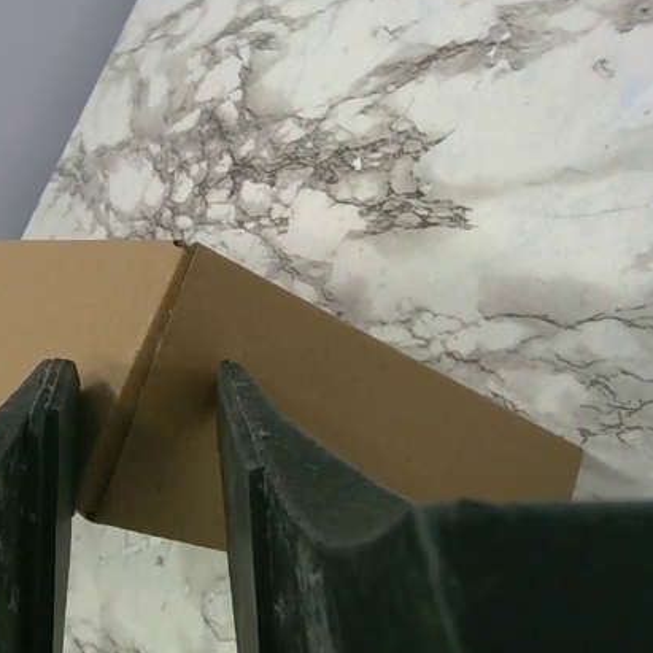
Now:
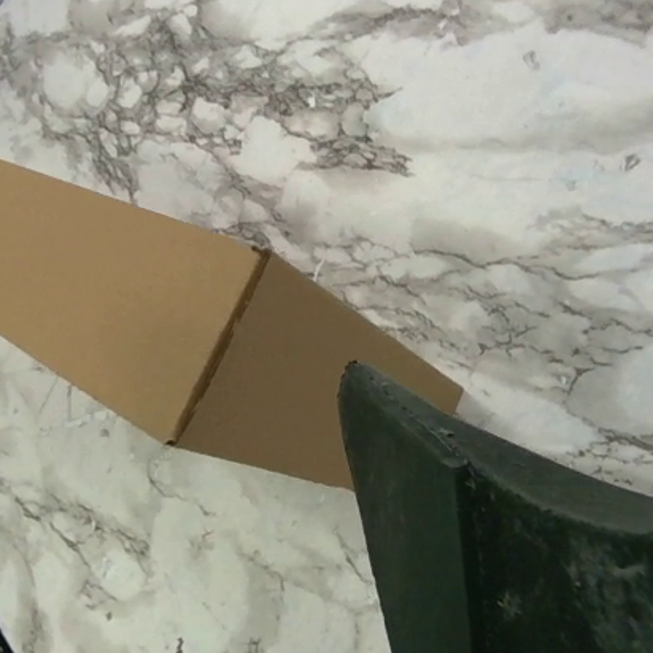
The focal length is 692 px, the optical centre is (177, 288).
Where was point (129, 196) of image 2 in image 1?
hidden
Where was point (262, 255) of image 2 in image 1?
moved
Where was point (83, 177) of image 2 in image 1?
hidden
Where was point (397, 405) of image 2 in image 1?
on the gripper
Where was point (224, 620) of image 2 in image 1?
out of view
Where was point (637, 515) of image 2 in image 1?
on the gripper
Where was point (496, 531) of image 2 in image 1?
on the gripper
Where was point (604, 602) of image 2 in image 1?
on the gripper
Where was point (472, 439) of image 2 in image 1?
on the gripper
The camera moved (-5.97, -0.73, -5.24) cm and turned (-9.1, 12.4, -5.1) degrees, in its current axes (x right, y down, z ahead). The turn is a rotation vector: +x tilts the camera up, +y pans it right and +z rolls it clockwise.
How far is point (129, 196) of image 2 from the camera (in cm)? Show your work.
Match in image 1: hidden, so can't triangulate
Estimated depth: about 51.2 cm
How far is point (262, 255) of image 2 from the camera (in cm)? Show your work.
Match in image 1: it moved, so can't triangulate
Estimated depth: about 19.1 cm
